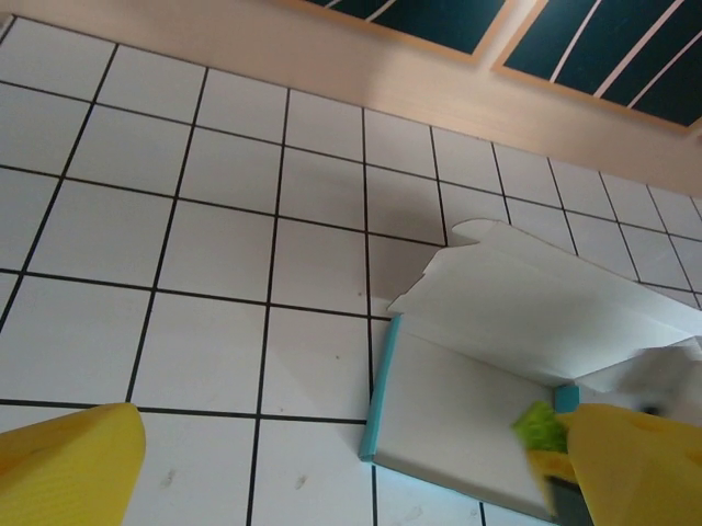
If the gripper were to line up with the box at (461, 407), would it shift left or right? Right
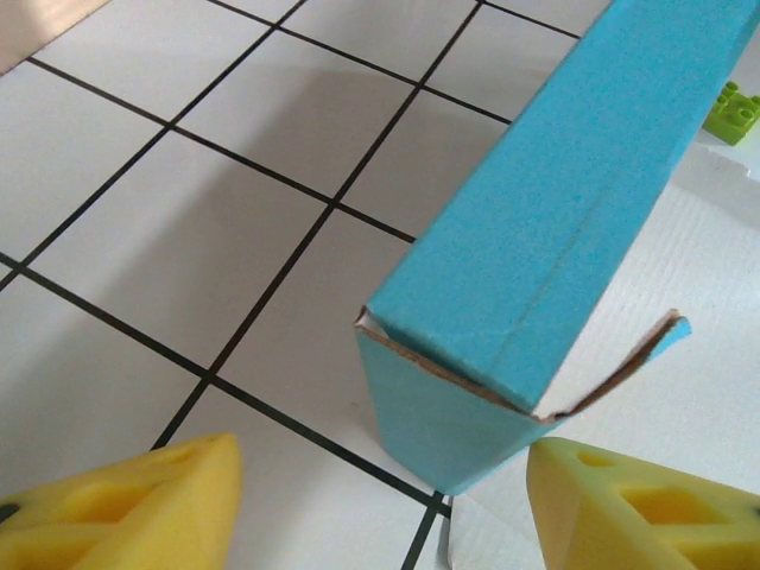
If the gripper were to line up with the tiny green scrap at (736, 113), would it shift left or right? Right
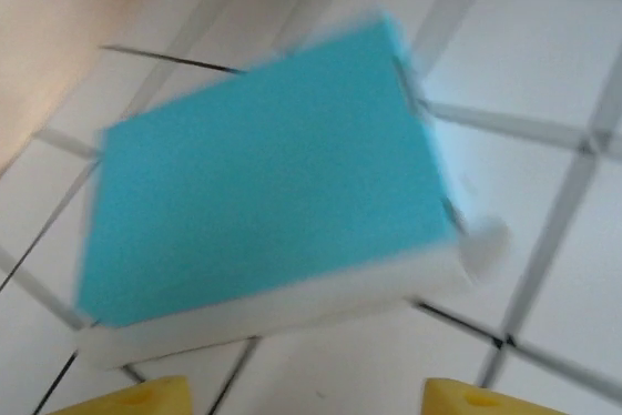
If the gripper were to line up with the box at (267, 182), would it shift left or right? Left
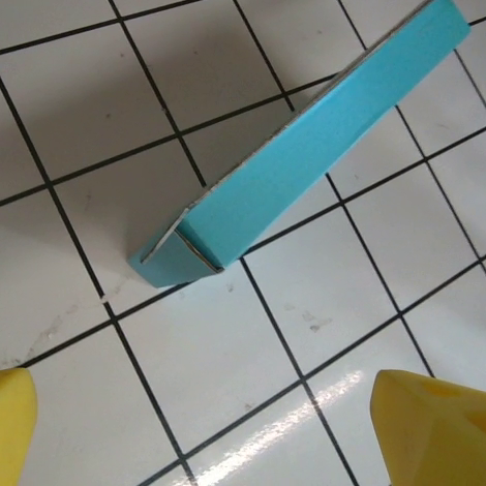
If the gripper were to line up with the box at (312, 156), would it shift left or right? Right
